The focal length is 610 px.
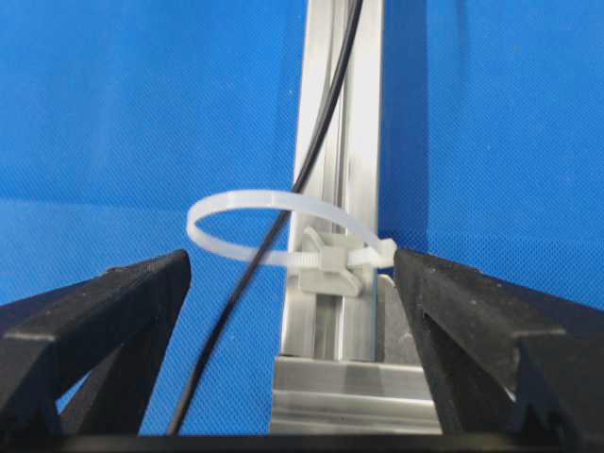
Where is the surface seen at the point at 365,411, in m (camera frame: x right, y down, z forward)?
(0.021, 0.054, 0.188)

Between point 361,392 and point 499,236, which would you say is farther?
point 499,236

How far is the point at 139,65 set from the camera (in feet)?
0.881

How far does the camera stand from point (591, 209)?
24.3 cm

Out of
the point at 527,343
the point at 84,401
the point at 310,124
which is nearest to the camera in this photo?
the point at 527,343

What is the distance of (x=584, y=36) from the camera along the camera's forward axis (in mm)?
275

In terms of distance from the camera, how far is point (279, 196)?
0.505 feet

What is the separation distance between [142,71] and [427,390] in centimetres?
17.9

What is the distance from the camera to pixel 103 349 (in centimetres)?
10.0

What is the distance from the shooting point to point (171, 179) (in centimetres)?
24.7

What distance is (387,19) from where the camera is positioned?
279 mm

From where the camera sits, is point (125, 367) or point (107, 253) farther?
point (107, 253)

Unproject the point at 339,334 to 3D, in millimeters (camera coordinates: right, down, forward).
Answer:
(13, 31, 194)

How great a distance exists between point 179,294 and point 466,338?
0.073 m

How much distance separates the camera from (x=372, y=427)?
18.6 centimetres

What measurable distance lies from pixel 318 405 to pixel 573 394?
0.407 ft

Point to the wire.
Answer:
(324, 118)

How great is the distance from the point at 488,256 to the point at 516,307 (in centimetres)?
14.3
